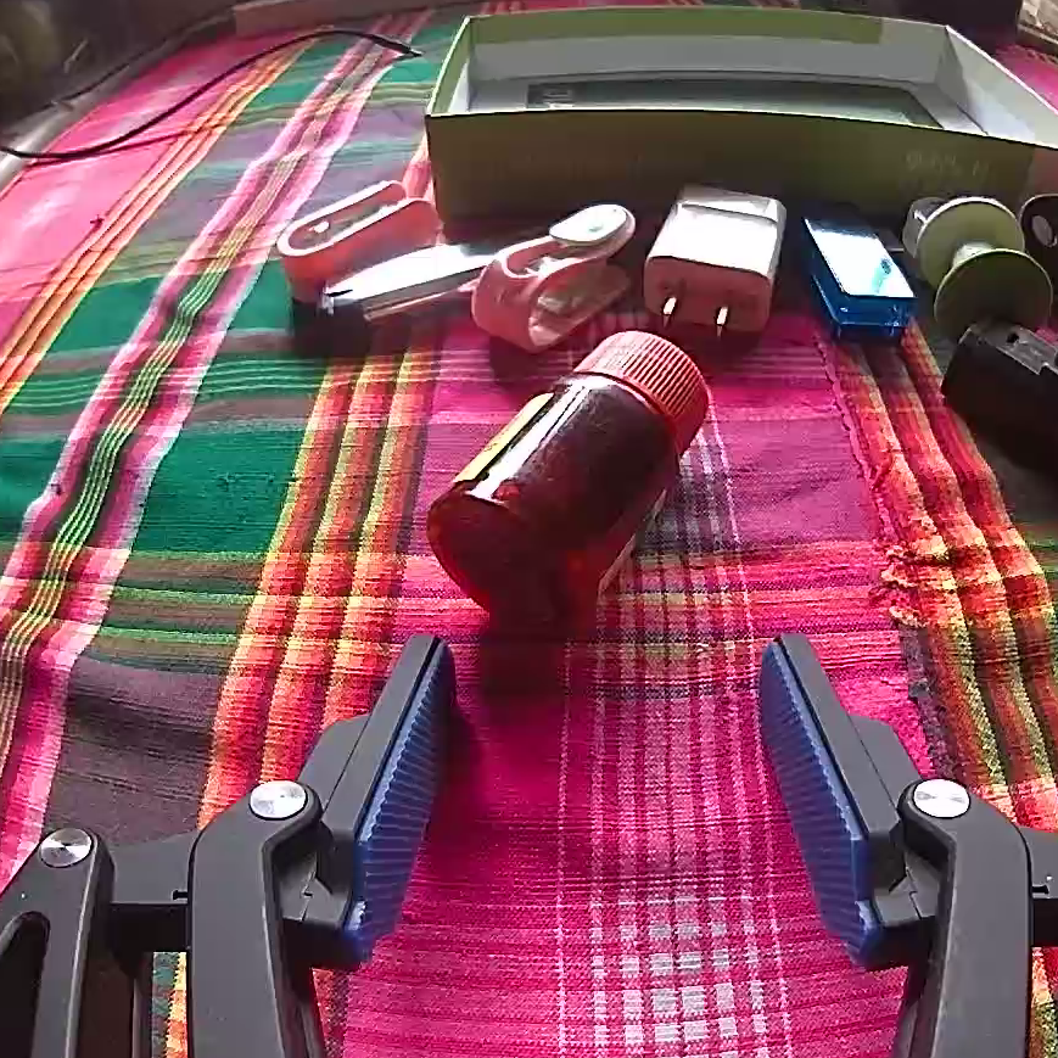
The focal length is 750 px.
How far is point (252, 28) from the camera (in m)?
0.46
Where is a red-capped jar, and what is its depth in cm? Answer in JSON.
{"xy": [535, 527], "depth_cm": 11.6}
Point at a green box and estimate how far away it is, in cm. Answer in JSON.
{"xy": [535, 93], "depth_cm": 30.8}
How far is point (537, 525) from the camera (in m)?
0.12
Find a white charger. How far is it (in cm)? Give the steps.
Position in the image: (711, 263)
Edge pixels: (651, 249), (775, 272)
Span in the image = sqrt((775 - 651)^2 + (272 - 249)^2) = 126 px
Actual span: about 3.2 cm
Depth = focal length * actual span / span in the image = 750 * 3.2 / 126 = 19.0 cm
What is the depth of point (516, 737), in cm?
11.9
